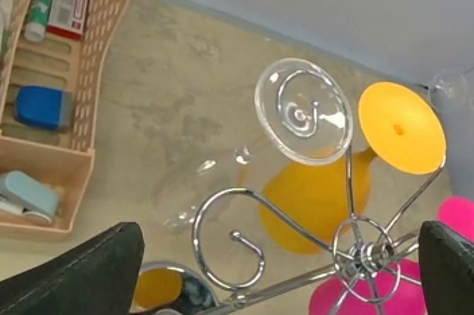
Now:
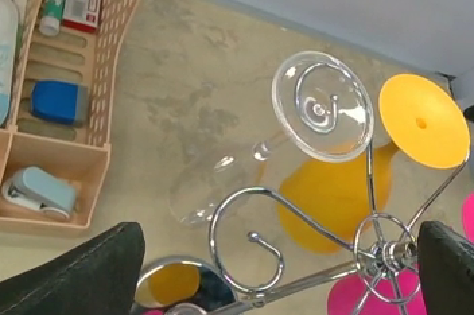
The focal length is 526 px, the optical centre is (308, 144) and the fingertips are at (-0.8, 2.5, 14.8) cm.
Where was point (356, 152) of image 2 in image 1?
[335, 156]
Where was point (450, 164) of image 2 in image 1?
[426, 170]
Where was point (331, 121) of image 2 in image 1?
[312, 126]
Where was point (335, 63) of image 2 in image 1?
[317, 71]
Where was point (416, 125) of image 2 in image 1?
[394, 132]
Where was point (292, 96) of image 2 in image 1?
[275, 101]
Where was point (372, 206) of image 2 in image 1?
[351, 209]
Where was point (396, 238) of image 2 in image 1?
[374, 240]
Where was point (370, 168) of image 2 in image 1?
[350, 172]
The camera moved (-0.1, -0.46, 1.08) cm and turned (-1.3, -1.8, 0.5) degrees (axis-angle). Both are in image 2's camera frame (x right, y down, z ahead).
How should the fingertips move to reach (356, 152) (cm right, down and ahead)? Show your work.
Same point in image 1: (335, 156)
Lens distortion: small
Corrected for the turn = (335, 156) rotated by (1.3, 1.8, -0.5) degrees = (352, 144)
Parallax in y = 144 - 152 = -8 px, too small to triangulate
Depth ≈ 30.2 cm
Right of the camera = (x - centre x) × depth / focal length = (356 - 308) × 30.2 / 526 = 2.8 cm
Down from the camera = (y - centre y) × depth / focal length = (152 - 144) × 30.2 / 526 = 0.5 cm
Offset = (right, down, depth) - fingertips = (2.8, 0.5, 30.2) - (-0.8, 2.5, 14.8) = (3.6, -2.0, 15.4) cm
Between the fingers? no
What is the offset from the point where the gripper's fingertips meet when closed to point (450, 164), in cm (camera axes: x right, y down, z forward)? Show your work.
Same point in image 1: (426, 170)
Lens distortion: small
Corrected for the turn = (426, 170) rotated by (1.3, 1.8, -0.5) degrees = (444, 157)
Parallax in y = 157 - 164 = -7 px, too small to triangulate
Depth ≈ 34.9 cm
Right of the camera = (x - centre x) × depth / focal length = (450 - 308) × 34.9 / 526 = 9.4 cm
Down from the camera = (y - centre y) × depth / focal length = (164 - 144) × 34.9 / 526 = 1.3 cm
Offset = (right, down, depth) - fingertips = (9.4, 1.3, 34.9) - (-0.8, 2.5, 14.8) = (10.2, -1.2, 20.1) cm
Between the fingers? no
